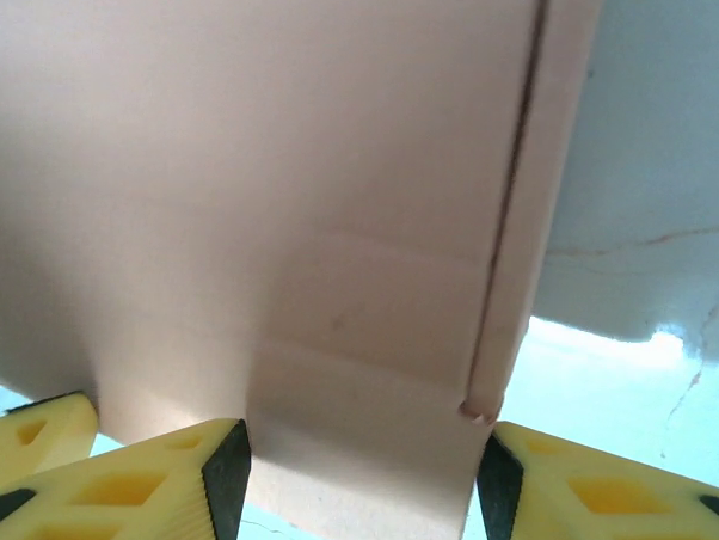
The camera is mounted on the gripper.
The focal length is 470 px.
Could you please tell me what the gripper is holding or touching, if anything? The gripper's fingers are on either side of a brown cardboard piece and appear to be touching it.
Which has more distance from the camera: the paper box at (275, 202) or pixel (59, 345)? Pixel (59, 345)
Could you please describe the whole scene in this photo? A large, plain brown cardboard object with a folded edge fills much of the view, with shadows falling across it. Yellow gripper fingers with dark tips reach in from the bottom of the photo. Behind them is a pale, glossy surface with thin brownish vein-like lines and a bright reflection.
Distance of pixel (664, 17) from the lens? ~3.2 inches
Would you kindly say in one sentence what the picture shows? The picture shows a close-up of a brown cardboard object near yellow gripper fingers, above a shiny, pale surface with thin veins.
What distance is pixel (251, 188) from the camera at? ~3.2 inches
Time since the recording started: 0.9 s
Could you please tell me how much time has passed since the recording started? 0.9 seconds have passed since the recording started.
